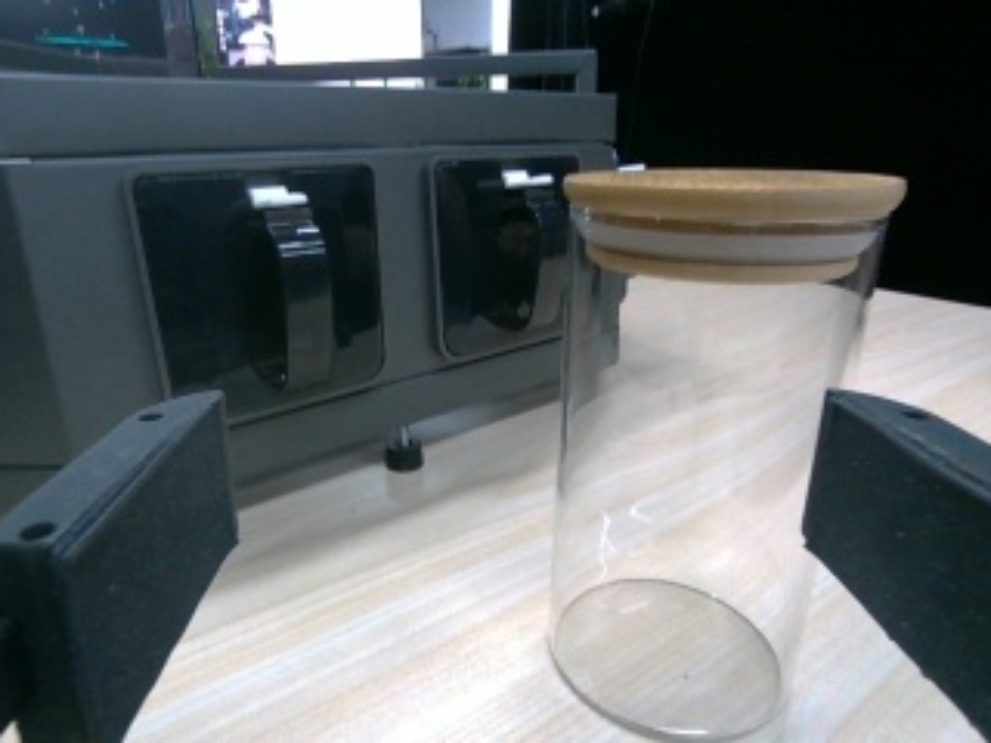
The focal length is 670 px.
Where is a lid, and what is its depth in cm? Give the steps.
Pixel: (698, 224)
Edges: (577, 225), (881, 225)
Span in the image = 881 − 577 = 304 px
True span ≈ 5.6 cm
Distance = focal length × true span / span in the image = 670 × 5.6 / 304 = 12.3 cm
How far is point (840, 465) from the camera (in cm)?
9.2
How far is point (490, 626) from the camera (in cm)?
19.8
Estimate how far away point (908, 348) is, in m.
0.459
